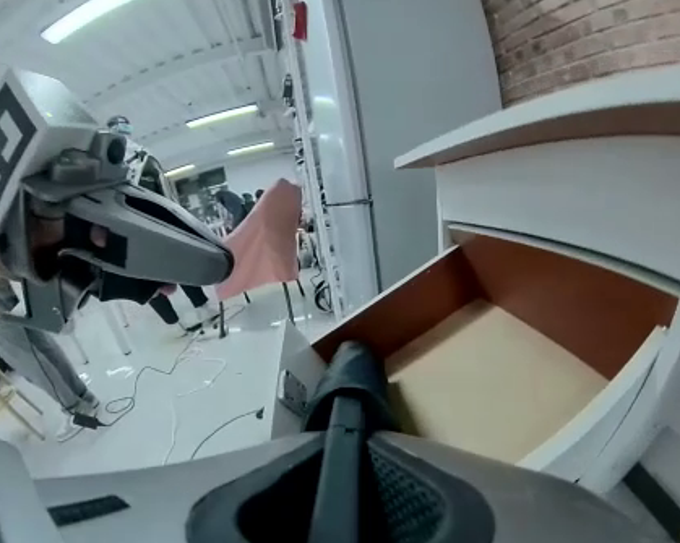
Operator: In three-dimensional space, how far apart are the open drawer at pixel [510, 368] and pixel [469, 158], in metres? No need to be exact. Leave out the unit.
Robot: 0.25
Operator: Give me the range from the camera to pixel [490, 279]. [metres] No need to be exact. Leave out the unit.
Robot: 0.31
Operator: I need to know if the open drawer at pixel [510, 368] is closer than 0.44 m to the camera.
Robot: yes
